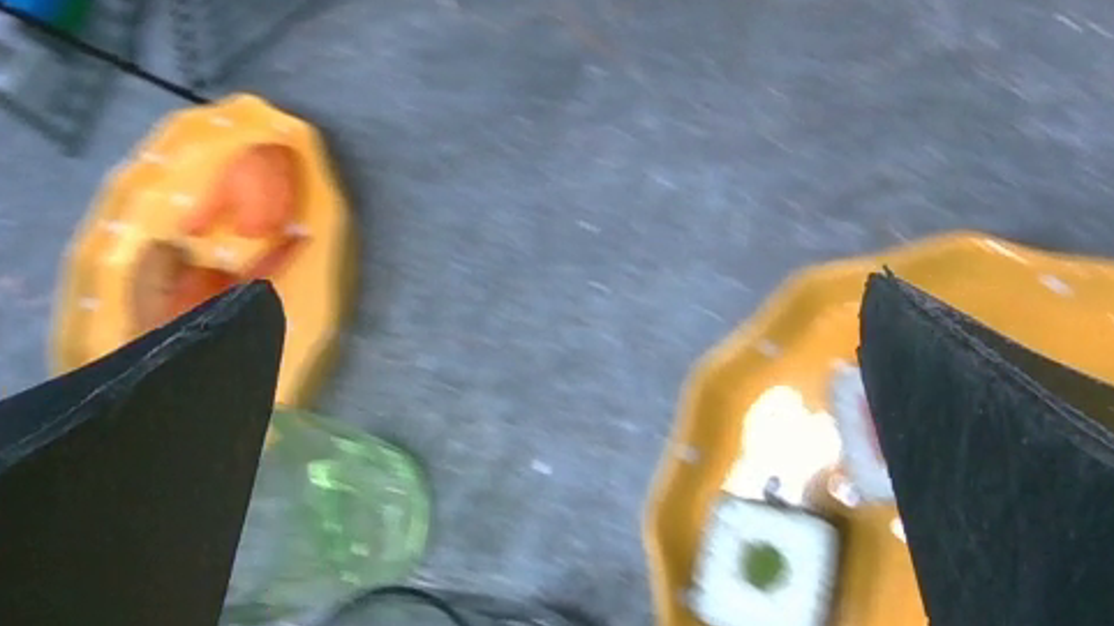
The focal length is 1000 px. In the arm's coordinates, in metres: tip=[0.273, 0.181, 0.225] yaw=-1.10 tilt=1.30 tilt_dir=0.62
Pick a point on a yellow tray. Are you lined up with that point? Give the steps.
Yellow tray: at (1080, 308)
Going straight down, the gripper lands at: (889, 447)
Offset right in the image: about 0.064 m
Offset up in the image: about 0.035 m
Image right, in the arm's axes = (cos(yaw), sin(yaw)) = (cos(-1.10), sin(-1.10)) = (0.454, -0.891)
Image up, in the arm's axes = (-sin(yaw), cos(yaw)) = (0.891, 0.454)
Move = offset right * image right + offset up * image up = 0.064 * (0.454, -0.891) + 0.035 * (0.891, 0.454) = (0.060, -0.041) m
Target = tip + move = (0.273, 0.181) + (0.060, -0.041) = (0.333, 0.140) m
Length of the move = sqrt(0.060^2 + (-0.041)^2) = 0.073 m
Lined up (within 0.02 m)? 0.073 >= 0.02, so no
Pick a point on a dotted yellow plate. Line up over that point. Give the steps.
Dotted yellow plate: at (167, 227)
Going straight down, the gripper lands at: (889, 447)
Offset right in the image: about -0.353 m
Offset up in the image: about 0.133 m
Image right, in the arm's axes = (cos(yaw), sin(yaw)) = (cos(-1.10), sin(-1.10)) = (0.454, -0.891)
Image up, in the arm's axes = (-sin(yaw), cos(yaw)) = (0.891, 0.454)
Move = offset right * image right + offset up * image up = -0.353 * (0.454, -0.891) + 0.133 * (0.891, 0.454) = (-0.042, 0.375) m
Target = tip + move = (0.273, 0.181) + (-0.042, 0.375) = (0.231, 0.556) m
Length of the move = sqrt((-0.042)^2 + 0.375^2) = 0.377 m
Lined up already (within 0.02 m)? 0.377 >= 0.02, so no
